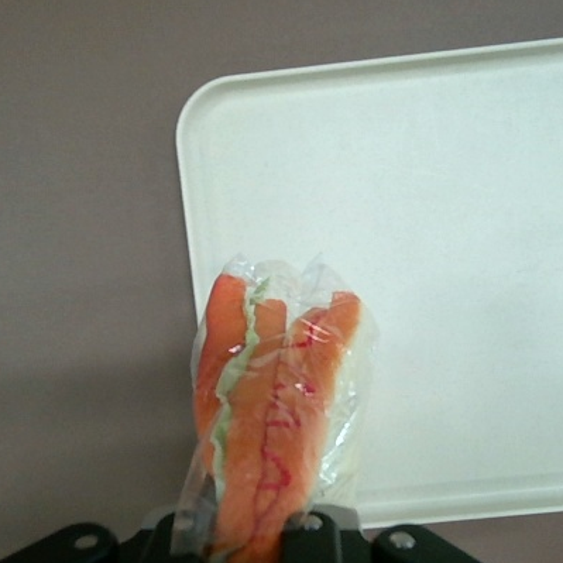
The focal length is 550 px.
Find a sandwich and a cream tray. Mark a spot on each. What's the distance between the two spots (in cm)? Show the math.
Sandwich: at (273, 412), depth ≈ 13.7 cm
Cream tray: at (527, 243), depth ≈ 31.4 cm
Gap across the image ≈ 15.0 cm
Depth gap = 31.4 − 13.7 = 17.7 cm
Straight-line distance = √(gap across the image² + depth gap²) = √(15.0² + 17.7²) = 23.2 cm
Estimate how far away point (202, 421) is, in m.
0.148
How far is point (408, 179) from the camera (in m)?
0.314
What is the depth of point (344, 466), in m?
0.161
